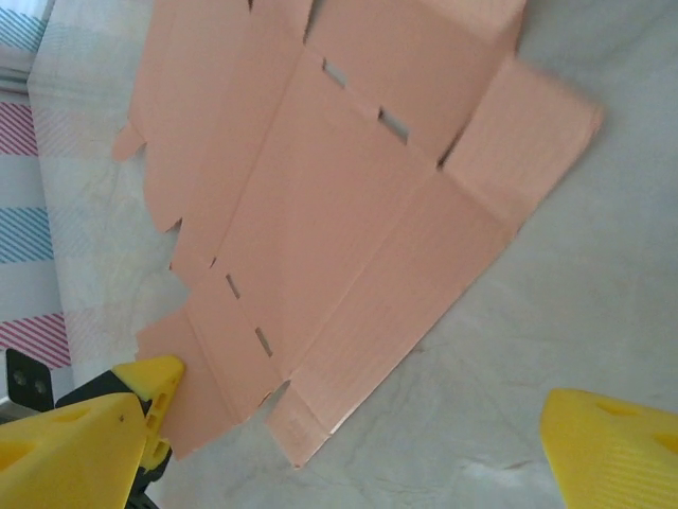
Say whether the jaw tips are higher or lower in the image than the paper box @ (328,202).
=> lower
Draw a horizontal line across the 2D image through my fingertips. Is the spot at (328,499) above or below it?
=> below
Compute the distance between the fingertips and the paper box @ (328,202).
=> 129 millimetres
